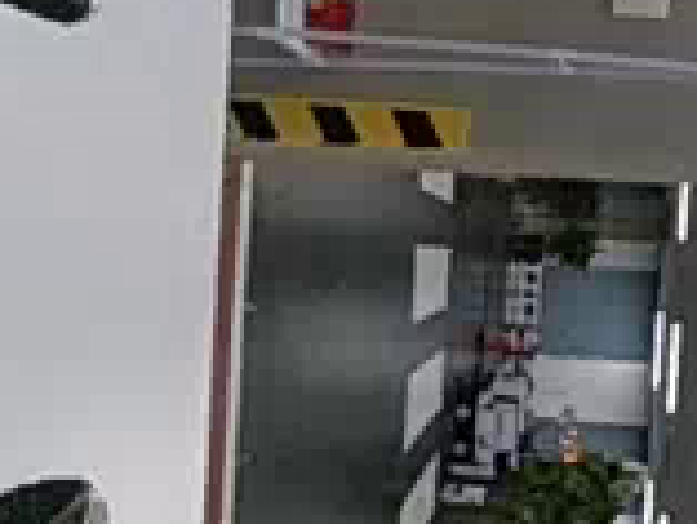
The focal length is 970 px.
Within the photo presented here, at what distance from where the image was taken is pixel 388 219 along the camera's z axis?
19.343ft

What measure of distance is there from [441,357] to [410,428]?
1582mm

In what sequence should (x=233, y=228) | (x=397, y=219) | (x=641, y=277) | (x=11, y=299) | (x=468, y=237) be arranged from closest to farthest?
(x=11, y=299) < (x=233, y=228) < (x=397, y=219) < (x=468, y=237) < (x=641, y=277)

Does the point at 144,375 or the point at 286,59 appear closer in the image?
the point at 144,375

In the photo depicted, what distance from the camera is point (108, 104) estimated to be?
20.44 inches

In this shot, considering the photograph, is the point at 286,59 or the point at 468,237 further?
the point at 468,237

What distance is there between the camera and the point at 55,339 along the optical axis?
483mm

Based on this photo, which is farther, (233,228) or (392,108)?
(233,228)

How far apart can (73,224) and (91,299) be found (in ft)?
0.143

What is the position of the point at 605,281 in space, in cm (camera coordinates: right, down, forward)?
(366.3, 28.4, 1333.6)

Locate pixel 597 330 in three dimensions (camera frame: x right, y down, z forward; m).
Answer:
(3.536, 0.976, 13.348)

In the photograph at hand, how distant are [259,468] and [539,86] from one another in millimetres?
2069

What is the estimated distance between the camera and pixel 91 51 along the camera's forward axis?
49.8cm

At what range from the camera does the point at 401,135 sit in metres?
2.188

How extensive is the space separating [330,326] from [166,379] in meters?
4.001

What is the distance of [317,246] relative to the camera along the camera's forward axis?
13.935 ft

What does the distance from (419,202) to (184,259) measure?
21.226 ft

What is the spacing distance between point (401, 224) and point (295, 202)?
2.611 metres

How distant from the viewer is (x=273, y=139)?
7.472ft

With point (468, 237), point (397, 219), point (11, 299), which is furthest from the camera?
point (468, 237)

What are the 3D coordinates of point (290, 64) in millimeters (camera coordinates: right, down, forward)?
(-122, -439, 2158)

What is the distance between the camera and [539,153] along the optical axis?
221.5 cm

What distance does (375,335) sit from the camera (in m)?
5.702
